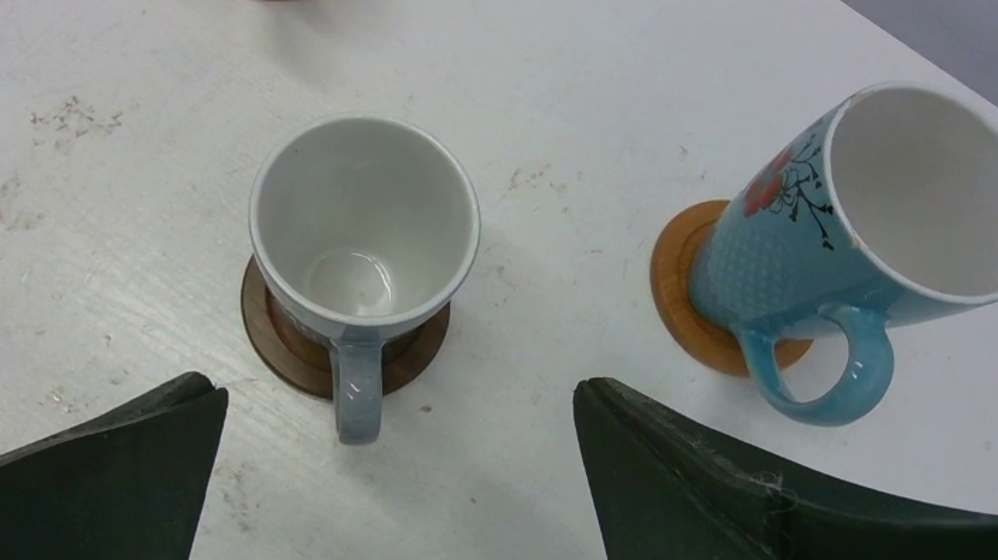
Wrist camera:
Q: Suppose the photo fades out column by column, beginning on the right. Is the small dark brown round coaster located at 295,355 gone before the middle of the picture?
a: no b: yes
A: a: no
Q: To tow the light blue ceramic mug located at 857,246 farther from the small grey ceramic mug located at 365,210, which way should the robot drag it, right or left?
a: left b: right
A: b: right
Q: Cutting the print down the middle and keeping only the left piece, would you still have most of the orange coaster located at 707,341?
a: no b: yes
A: a: no
